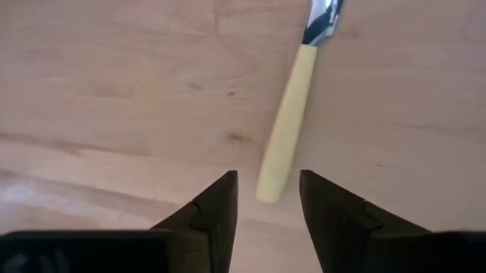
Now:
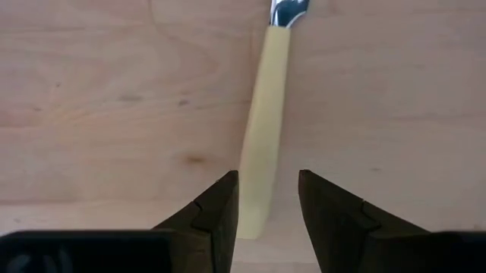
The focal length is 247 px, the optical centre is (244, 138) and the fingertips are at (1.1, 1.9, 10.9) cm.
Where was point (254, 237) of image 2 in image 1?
[273, 201]
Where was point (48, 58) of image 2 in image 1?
[143, 52]
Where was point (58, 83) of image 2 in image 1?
[147, 71]
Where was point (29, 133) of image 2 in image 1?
[123, 103]
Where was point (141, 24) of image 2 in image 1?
[208, 35]
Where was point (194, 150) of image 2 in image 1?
[235, 130]
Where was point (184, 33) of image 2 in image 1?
[238, 44]
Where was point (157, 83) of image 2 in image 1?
[214, 77]
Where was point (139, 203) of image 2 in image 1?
[191, 164]
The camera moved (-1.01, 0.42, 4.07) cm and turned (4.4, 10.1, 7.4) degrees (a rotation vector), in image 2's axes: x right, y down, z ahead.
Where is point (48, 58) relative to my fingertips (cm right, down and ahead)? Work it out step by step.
In image 1: (143, 52)
Lens distortion: small, but there's too little parallax to triangulate reliably
Depth by eye ~ 12.3 cm
Right of the camera = (x - centre x) * depth / focal length = (48 - 244) * 12.3 / 247 = -9.8 cm
Down from the camera = (y - centre y) * depth / focal length = (58 - 138) * 12.3 / 247 = -4.0 cm
From the fingertips = (right, down, depth) - fingertips = (-9.8, -4.0, 12.3) - (1.1, 1.9, 10.9) = (-10.9, -5.9, 1.4) cm
Between the fingers? no
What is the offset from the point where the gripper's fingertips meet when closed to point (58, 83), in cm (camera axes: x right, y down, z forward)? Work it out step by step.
In image 1: (147, 71)
Lens distortion: small
Corrected for the turn = (147, 71) rotated by (-4.4, -10.1, -7.4) degrees = (87, 103)
Parallax in x = 87 - 58 = 29 px
Pixels from centre = 87 - 244 = -157 px
Depth = (focal length * move right - pixels from centre * move ahead) / parallax = (247 * (-1.01) - (-157) * 4.07) / 29 = (-249.47 - (-638.99)) / 29 = 389.52 / 29 = 13.4 cm
Right of the camera = (x - centre x) * depth / focal length = (58 - 244) * 13.4 / 247 = -10.1 cm
Down from the camera = (y - centre y) * depth / focal length = (83 - 138) * 13.4 / 247 = -3.0 cm
From the fingertips = (right, down, depth) - fingertips = (-10.1, -3.0, 13.4) - (1.1, 1.9, 10.9) = (-11.2, -4.9, 2.5) cm
Between the fingers? no
